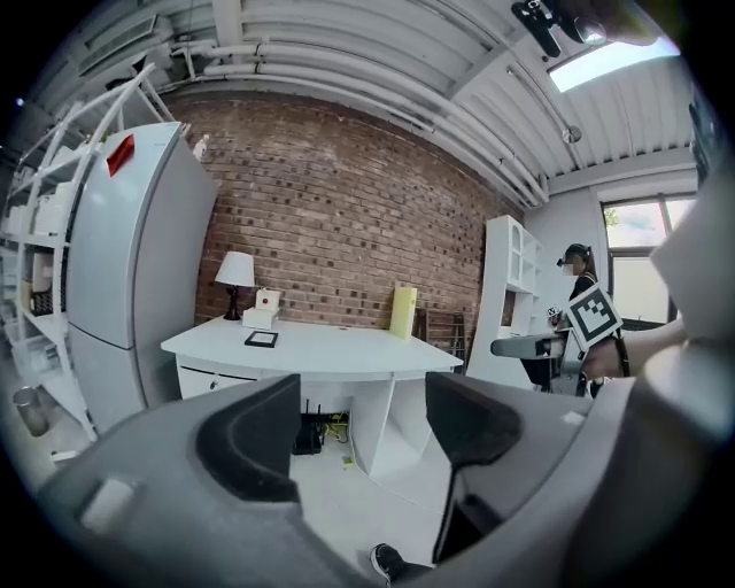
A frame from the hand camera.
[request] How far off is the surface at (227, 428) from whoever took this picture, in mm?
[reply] 35 mm.
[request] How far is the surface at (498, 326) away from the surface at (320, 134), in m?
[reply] 2.13 m.
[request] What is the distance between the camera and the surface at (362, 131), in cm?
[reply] 110 cm.
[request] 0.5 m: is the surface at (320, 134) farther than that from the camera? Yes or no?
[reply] Yes.
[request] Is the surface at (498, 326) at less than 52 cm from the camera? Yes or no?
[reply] No.
